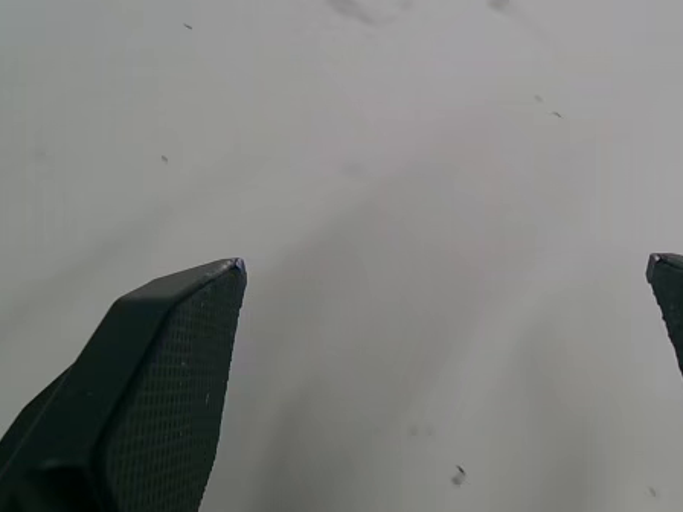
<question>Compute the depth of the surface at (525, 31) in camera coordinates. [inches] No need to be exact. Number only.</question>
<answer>8</answer>
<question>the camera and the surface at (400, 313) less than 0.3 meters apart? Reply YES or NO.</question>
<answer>YES.</answer>
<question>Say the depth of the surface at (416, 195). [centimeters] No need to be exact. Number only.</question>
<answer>16</answer>
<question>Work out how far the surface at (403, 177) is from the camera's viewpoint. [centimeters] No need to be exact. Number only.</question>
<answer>17</answer>
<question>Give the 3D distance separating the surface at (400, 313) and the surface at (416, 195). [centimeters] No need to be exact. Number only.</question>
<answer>4</answer>
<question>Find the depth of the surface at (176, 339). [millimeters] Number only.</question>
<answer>76</answer>
